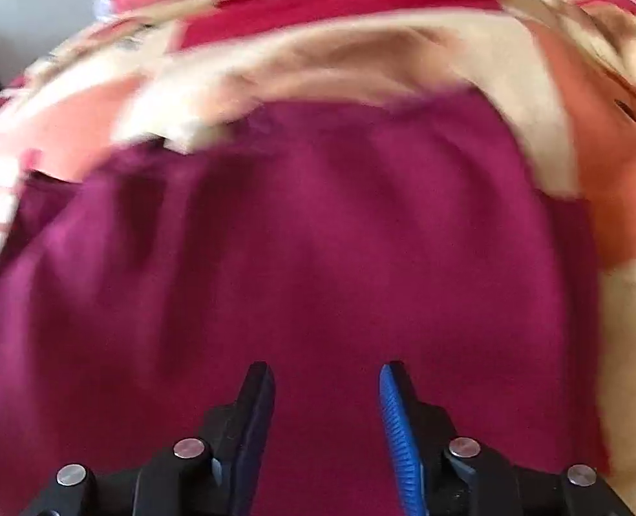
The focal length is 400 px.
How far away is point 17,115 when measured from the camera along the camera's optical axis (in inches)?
14.51

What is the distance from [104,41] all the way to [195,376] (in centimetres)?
40.1

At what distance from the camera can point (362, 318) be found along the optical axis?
15.9 cm

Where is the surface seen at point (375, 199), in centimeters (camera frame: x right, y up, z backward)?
(2.6, 2.7, -18.0)

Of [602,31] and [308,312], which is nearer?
[308,312]

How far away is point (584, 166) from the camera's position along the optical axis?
7.43 inches

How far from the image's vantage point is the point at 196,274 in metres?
0.185

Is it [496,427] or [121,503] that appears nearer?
[121,503]

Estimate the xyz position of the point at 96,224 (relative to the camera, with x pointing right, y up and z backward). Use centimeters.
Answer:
(-13.1, 2.1, -21.0)

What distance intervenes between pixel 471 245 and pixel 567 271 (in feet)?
0.152

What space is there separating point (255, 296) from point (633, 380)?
0.185 m

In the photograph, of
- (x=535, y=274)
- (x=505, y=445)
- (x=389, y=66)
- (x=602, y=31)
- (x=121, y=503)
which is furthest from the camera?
(x=602, y=31)

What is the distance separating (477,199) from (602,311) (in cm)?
8.9

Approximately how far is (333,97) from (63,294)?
19.4cm

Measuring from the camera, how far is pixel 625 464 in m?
0.118

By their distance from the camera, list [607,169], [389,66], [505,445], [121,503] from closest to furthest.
[121,503], [505,445], [607,169], [389,66]

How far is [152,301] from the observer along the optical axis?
18.6 centimetres

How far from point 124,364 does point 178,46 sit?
0.293 m

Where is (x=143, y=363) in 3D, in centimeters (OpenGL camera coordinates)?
(-8.3, -4.9, -17.2)

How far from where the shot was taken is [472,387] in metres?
0.135

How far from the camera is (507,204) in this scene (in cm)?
16.2

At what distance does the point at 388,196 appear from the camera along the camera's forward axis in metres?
0.178

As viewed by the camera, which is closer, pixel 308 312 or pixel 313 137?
pixel 308 312
